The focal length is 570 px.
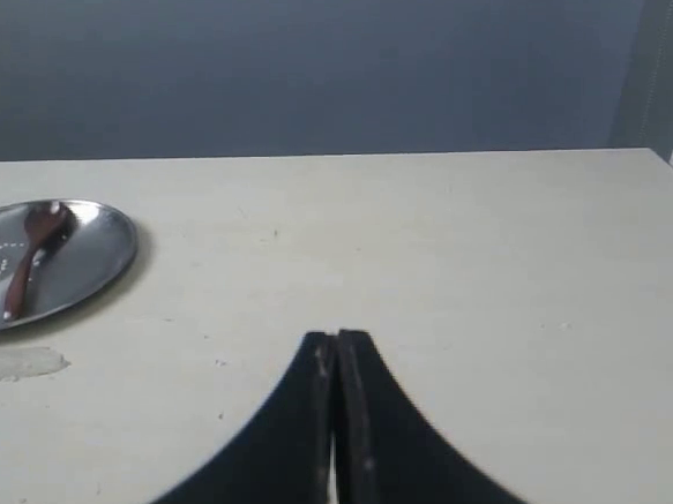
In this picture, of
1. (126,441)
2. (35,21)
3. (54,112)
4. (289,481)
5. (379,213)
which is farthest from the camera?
(54,112)

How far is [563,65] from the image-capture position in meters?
0.901

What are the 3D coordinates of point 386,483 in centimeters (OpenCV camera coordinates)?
(0.6, 2.7, 6.8)

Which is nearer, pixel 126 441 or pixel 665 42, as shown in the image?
pixel 126 441

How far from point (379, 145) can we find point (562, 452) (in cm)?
67.5

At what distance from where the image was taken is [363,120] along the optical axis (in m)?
0.924

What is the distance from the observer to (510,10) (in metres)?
0.844

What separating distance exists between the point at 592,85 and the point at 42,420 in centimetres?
90.3

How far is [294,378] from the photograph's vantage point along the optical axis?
96 millimetres

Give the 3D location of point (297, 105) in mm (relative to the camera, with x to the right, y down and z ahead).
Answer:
(-63, -235, 902)

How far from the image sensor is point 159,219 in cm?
58.4

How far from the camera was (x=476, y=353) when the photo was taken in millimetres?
417

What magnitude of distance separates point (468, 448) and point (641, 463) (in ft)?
0.326

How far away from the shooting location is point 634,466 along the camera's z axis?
0.340m

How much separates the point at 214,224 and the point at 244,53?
38.9 cm

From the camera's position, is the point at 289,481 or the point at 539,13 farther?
the point at 539,13

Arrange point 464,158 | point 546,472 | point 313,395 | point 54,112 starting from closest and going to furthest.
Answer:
point 313,395 < point 546,472 < point 464,158 < point 54,112

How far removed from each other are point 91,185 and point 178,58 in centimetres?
29.7

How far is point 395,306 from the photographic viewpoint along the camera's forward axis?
1.515 feet

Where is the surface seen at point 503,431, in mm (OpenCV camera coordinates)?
(104, 111, 362)

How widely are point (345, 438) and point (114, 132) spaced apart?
91.9 cm

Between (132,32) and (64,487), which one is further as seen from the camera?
(132,32)

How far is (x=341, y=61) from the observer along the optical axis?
2.843 ft
